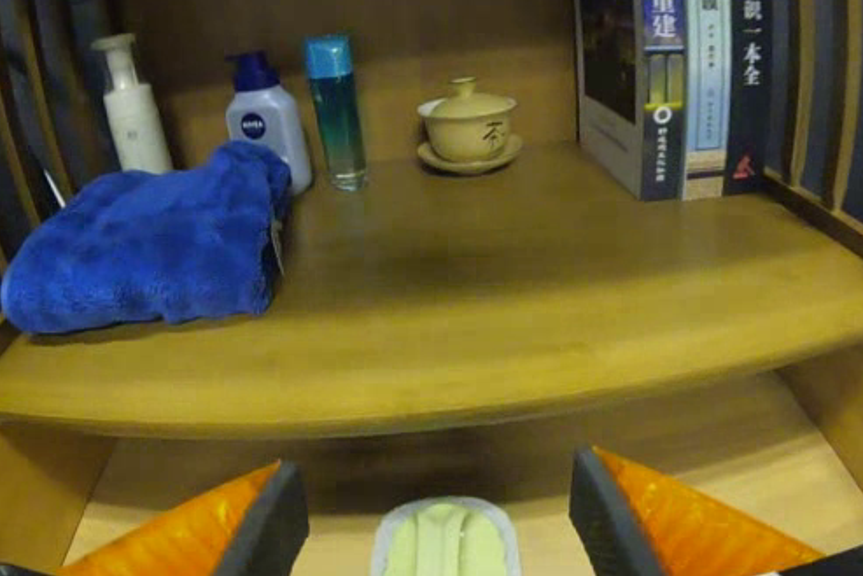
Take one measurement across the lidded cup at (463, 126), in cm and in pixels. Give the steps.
Actual size ≈ 7.4 cm
Opposite edges: (420, 126), (512, 126)
Apparent size = 512 - 420 = 92 px
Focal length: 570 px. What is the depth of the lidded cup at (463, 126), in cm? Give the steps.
Distance from the camera = focal length × actual size / apparent size = 570 × 7.4 / 92 = 45.8 cm
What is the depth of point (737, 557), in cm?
7.9
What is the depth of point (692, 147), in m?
0.367
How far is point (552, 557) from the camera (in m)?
0.261
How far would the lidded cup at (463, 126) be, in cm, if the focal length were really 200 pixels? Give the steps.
Distance from the camera = focal length × actual size / apparent size = 200 × 7.4 / 92 = 16.1 cm
